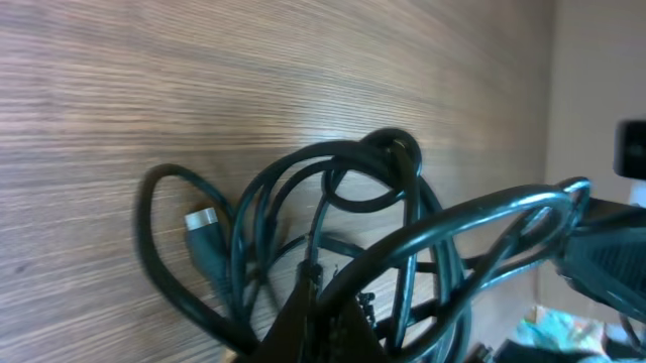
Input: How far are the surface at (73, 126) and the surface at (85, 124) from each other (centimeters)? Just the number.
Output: 0.5
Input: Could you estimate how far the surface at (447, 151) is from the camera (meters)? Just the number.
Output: 0.416
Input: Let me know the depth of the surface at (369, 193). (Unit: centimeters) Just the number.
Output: 31.0
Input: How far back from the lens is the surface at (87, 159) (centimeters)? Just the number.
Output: 15.7
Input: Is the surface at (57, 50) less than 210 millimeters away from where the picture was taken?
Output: yes
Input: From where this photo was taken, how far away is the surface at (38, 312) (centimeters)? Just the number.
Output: 14.8
